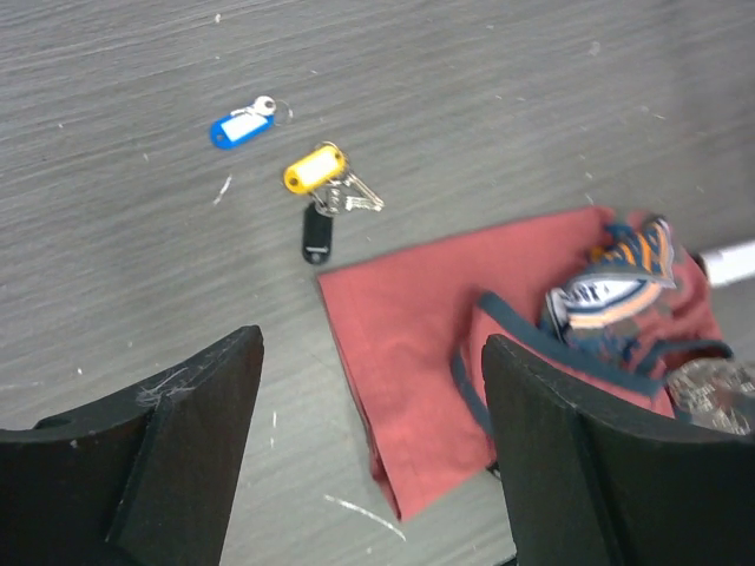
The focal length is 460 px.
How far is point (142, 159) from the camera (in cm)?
32.0
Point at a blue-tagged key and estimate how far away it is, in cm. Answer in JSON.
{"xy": [248, 123], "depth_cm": 33.3}
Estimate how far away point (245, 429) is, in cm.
13.3
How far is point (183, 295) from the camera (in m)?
0.330
